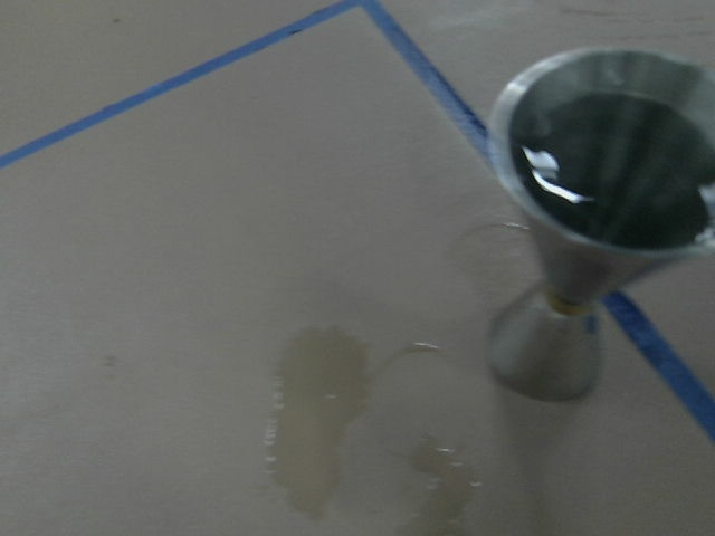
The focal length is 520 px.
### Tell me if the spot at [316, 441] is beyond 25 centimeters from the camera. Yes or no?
No

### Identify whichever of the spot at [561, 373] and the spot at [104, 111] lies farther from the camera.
The spot at [104, 111]

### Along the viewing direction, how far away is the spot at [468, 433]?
19.0 centimeters

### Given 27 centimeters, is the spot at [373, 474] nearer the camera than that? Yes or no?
Yes

